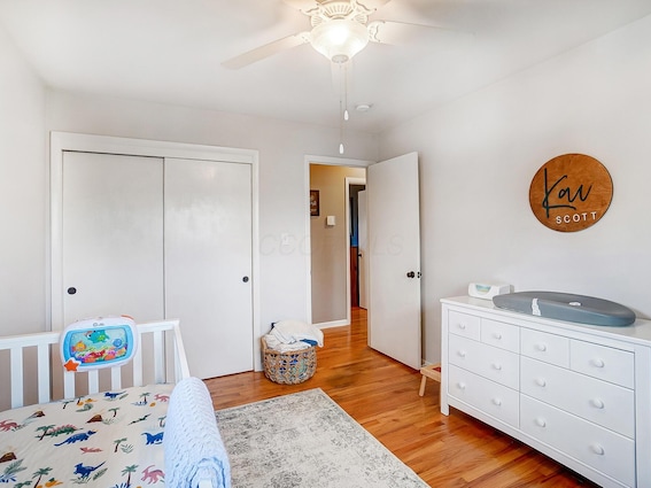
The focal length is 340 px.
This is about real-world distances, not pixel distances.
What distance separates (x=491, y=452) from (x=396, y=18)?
7.91ft

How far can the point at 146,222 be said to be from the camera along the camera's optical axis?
2797 mm

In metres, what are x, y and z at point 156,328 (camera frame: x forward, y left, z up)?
(1.91, 0.94, -0.47)

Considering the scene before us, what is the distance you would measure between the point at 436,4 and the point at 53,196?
2.79m

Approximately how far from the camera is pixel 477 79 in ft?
7.91

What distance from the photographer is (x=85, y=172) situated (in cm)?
261

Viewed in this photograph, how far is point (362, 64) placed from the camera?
2.20m

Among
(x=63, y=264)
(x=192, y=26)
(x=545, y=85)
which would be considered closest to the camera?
(x=192, y=26)

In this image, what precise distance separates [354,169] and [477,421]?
11.4 ft

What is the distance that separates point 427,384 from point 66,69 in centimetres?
347

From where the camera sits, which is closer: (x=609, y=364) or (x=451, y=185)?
(x=609, y=364)

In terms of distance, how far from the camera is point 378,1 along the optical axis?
1.49 m

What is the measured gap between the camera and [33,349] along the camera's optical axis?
2274 millimetres

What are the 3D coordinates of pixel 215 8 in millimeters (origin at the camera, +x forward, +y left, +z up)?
(1640, 527, 1127)

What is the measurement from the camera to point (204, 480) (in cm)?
75

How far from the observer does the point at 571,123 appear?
201 cm

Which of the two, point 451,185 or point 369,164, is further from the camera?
point 369,164

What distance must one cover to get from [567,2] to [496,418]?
2.24 metres

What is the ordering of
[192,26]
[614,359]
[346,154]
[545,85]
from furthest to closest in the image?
1. [346,154]
2. [545,85]
3. [192,26]
4. [614,359]

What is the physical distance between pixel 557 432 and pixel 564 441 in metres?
0.04

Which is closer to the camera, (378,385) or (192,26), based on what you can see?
(192,26)

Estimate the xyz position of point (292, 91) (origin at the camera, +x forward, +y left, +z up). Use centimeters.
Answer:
(261, 25, 117)

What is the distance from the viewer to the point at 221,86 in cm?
252
